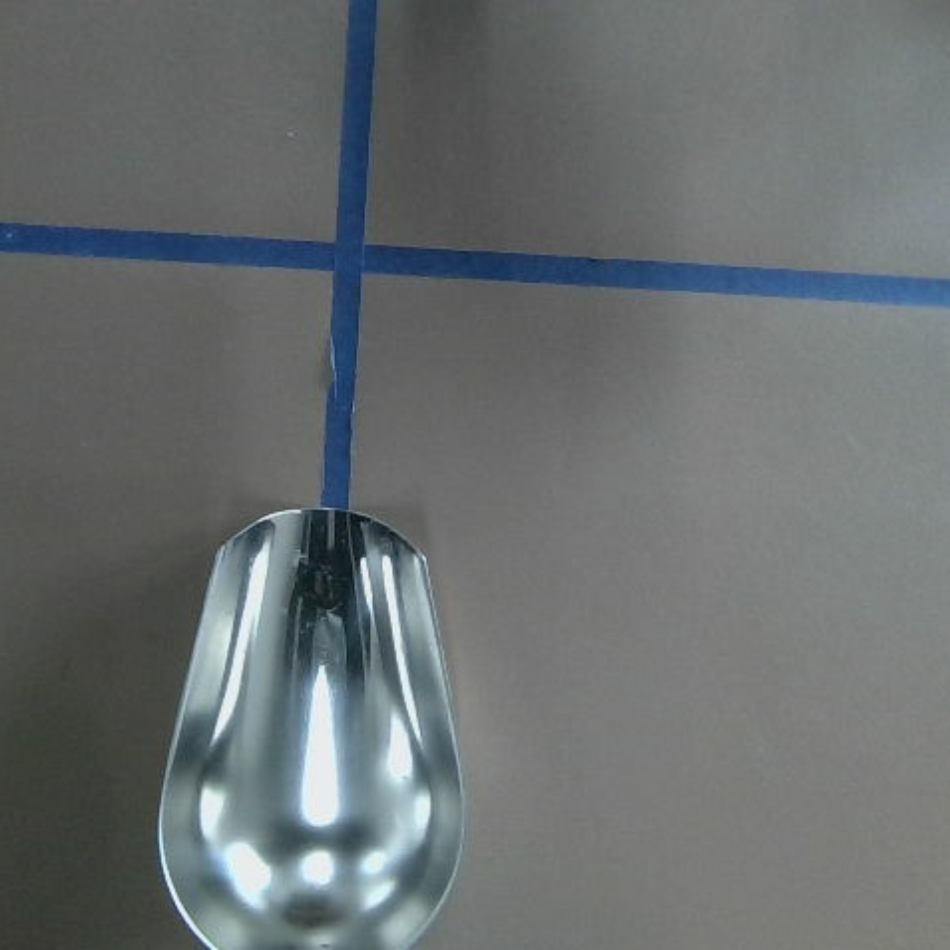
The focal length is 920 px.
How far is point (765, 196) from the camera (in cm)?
33.2
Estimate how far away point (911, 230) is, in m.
0.334
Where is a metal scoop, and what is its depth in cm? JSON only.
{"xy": [309, 825], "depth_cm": 30.9}
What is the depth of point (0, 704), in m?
0.329
